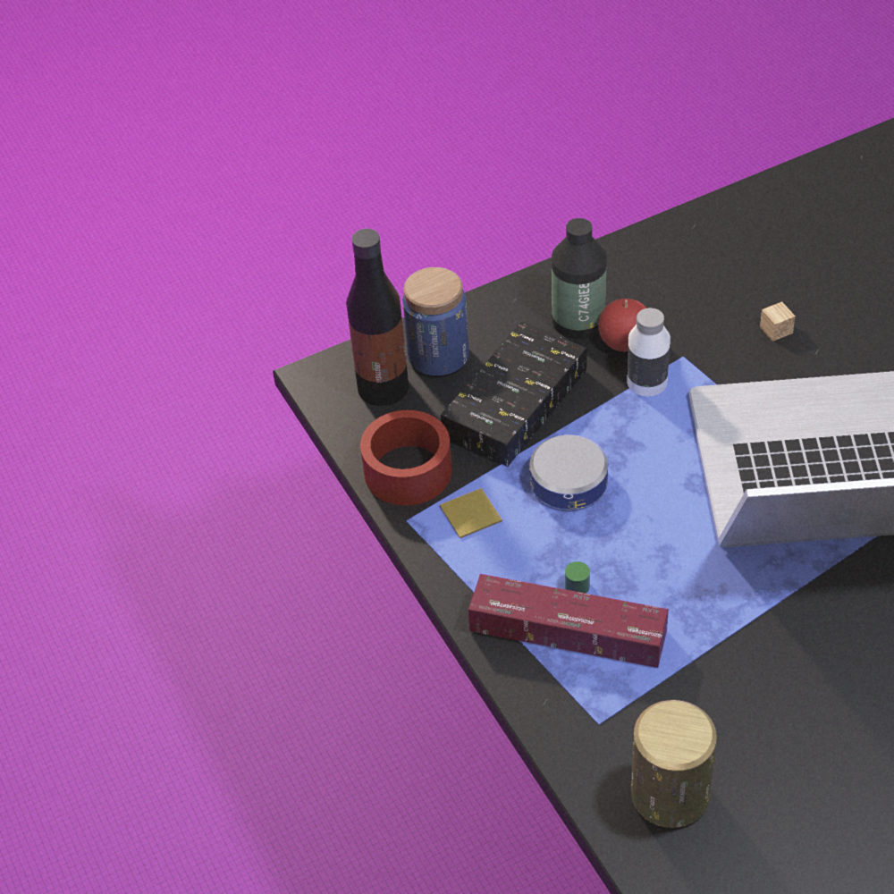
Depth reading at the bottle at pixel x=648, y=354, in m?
1.93
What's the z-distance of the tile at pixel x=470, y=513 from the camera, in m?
1.88
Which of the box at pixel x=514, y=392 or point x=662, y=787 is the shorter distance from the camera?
point x=662, y=787
